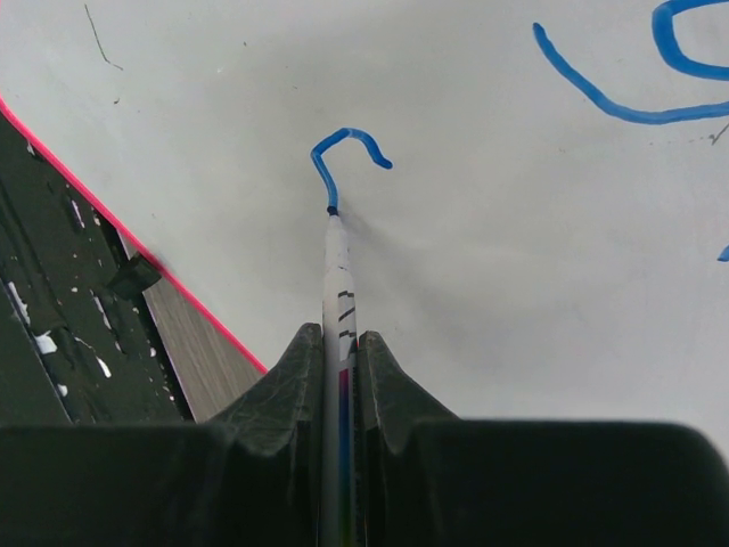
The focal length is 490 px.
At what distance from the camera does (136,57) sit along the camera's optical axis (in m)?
0.177

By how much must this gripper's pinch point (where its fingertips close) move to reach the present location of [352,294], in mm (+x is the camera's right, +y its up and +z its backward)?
(3, 13, -2)

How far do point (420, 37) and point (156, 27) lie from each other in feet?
0.309

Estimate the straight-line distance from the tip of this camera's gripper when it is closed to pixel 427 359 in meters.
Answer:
0.072

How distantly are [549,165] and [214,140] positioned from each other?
120mm

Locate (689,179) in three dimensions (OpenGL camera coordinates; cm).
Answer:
(8.4, 2.4, -12.8)

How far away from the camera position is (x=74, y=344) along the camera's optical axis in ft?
0.921

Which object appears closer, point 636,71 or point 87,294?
point 636,71

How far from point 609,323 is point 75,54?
0.218 meters

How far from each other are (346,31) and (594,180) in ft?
0.268

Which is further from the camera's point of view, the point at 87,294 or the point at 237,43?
the point at 87,294

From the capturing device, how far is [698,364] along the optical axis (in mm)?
158

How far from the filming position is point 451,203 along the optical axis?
0.161 metres

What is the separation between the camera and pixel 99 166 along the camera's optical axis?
221 mm

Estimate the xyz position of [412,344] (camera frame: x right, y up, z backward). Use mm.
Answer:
(20, -30, -208)

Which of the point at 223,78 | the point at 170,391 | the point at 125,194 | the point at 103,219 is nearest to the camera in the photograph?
the point at 223,78

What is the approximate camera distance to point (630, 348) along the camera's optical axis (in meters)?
0.166

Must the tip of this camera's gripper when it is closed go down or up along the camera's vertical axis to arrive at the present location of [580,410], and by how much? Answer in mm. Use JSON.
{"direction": "down", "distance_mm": 33}

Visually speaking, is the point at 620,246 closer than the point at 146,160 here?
Yes

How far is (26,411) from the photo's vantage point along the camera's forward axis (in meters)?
0.281

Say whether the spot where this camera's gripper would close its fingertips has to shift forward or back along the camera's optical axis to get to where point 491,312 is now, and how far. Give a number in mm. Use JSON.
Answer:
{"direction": "forward", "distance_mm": 32}

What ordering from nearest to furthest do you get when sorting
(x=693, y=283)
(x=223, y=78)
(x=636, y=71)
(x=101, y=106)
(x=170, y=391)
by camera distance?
(x=636, y=71)
(x=693, y=283)
(x=223, y=78)
(x=101, y=106)
(x=170, y=391)

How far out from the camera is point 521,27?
0.124 meters

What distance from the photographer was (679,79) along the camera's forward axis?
0.117 metres

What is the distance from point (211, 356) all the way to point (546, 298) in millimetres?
206

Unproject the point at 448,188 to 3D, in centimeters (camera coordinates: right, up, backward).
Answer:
(2.7, 2.7, -15.8)

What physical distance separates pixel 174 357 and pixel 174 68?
17.9 centimetres
